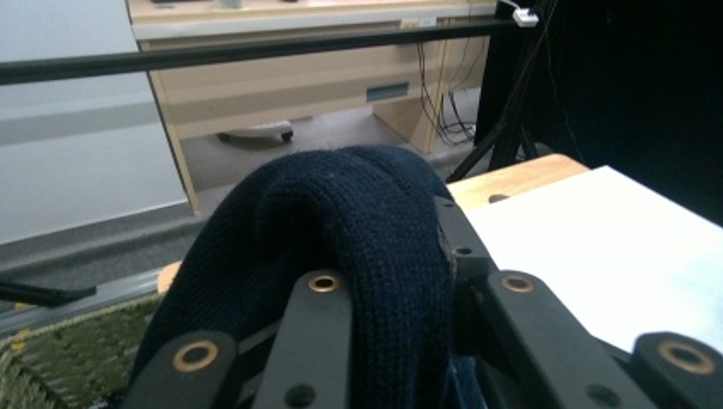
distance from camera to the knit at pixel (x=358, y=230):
8 centimeters.
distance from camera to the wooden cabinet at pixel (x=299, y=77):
144 centimeters.
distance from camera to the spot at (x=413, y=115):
196 centimeters.
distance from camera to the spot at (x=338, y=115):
232 centimeters.
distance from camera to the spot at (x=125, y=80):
115 centimeters.
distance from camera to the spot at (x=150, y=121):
124 centimeters.
